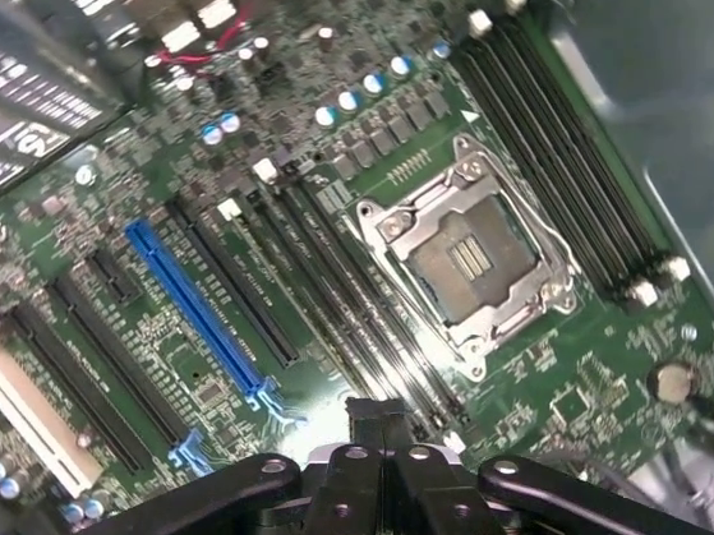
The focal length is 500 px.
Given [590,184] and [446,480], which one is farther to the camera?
[590,184]

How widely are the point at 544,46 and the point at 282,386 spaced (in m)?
0.20

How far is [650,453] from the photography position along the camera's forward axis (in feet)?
0.86

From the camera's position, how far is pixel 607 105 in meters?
0.24

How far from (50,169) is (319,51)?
130 millimetres

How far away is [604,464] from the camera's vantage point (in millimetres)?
233

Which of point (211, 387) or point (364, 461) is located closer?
point (364, 461)

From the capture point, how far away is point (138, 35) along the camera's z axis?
195 mm

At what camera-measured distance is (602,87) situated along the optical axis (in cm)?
23.7

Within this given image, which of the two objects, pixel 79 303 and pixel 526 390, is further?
pixel 526 390

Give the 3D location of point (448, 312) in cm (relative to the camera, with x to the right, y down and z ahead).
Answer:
(4.4, 2.1, 23.9)

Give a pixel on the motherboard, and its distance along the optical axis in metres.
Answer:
[562, 382], 0.252 metres

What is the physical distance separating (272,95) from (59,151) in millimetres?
95

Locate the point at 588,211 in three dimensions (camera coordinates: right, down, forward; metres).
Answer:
(0.114, -0.028, 0.246)

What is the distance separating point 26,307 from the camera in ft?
0.70

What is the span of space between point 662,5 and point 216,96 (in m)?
0.18

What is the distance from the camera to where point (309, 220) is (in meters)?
0.23

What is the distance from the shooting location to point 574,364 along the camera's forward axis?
25.2 centimetres
